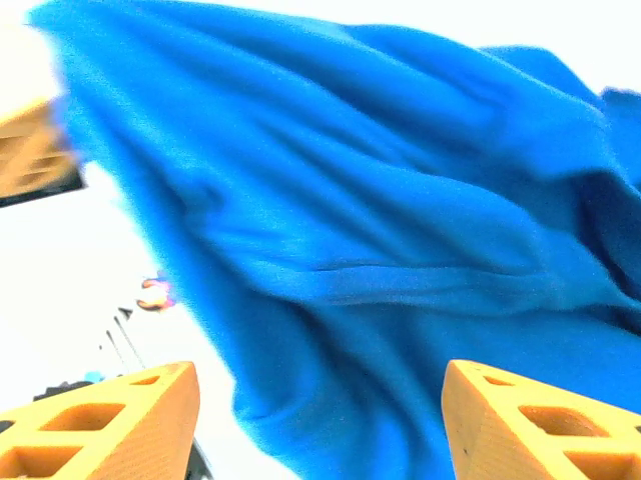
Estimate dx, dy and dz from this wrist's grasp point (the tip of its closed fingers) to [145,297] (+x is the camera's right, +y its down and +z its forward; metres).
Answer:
(-0.283, 0.064, 0.550)

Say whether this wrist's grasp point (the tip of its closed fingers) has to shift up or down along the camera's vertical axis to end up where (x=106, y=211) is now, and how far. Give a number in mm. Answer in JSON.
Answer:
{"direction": "up", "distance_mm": 80}

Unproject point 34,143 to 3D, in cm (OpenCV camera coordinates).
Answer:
(-8.2, -2.7, 11.3)

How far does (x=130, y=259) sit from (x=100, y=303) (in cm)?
9.5

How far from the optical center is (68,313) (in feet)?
2.265

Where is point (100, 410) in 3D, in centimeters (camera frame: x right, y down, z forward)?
(-4.0, 3.2, 7.2)

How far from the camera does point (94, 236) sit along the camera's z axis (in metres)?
0.685

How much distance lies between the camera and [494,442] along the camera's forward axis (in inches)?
2.70

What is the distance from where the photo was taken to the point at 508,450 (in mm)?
64

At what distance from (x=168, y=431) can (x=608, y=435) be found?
7.8 cm

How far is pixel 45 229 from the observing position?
0.636 meters

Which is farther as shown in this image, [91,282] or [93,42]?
[91,282]

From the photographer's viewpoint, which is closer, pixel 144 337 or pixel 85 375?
pixel 144 337

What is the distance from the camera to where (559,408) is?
7.1 centimetres

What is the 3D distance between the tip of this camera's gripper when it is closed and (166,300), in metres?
0.566

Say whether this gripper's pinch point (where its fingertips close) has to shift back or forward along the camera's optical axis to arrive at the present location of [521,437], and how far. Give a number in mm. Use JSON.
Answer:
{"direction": "back", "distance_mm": 33}

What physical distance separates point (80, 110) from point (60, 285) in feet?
2.273

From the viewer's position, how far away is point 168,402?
7.8cm

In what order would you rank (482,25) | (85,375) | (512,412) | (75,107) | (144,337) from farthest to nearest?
(85,375) > (144,337) > (482,25) > (75,107) > (512,412)

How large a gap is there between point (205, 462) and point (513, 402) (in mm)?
450

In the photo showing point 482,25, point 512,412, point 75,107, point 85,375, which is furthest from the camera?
point 85,375

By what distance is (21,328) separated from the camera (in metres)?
0.652

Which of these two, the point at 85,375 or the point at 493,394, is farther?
the point at 85,375

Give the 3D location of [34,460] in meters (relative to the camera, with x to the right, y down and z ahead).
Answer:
(-0.044, 0.034, 0.060)

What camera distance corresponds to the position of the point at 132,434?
0.064 meters
